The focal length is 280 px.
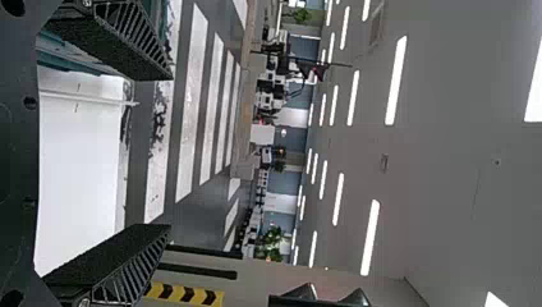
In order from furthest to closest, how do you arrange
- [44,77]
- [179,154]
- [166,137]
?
[179,154]
[166,137]
[44,77]

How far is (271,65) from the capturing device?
9005 mm

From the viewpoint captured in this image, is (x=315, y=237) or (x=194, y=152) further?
(x=315, y=237)

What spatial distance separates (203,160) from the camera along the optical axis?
4.229 meters

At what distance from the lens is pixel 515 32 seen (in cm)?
199.1

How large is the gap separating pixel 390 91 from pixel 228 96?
2.855 m

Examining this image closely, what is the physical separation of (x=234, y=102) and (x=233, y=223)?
404.4 cm

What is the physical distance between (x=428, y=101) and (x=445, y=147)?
26.42 inches

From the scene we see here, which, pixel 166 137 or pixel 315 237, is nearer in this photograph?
pixel 166 137

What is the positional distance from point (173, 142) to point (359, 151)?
371.8cm

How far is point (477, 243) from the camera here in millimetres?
2079

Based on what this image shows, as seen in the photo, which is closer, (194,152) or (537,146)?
(537,146)

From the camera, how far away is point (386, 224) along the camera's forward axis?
3.742 meters

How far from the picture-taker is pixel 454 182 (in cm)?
245.6

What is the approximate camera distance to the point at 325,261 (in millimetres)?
7052

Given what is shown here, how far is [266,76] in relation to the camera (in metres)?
9.080

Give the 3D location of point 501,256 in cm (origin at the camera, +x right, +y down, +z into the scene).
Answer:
(155.5, 70.4, 185.2)

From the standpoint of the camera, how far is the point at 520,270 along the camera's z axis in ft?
5.597

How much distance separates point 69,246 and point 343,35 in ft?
30.244

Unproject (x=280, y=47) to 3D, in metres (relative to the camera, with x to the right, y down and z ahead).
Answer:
(0.294, -3.245, 8.608)

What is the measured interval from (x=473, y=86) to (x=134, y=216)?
10.105 ft

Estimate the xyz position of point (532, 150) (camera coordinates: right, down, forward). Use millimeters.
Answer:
(1648, -12, 1733)

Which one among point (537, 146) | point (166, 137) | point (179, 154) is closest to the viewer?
point (537, 146)
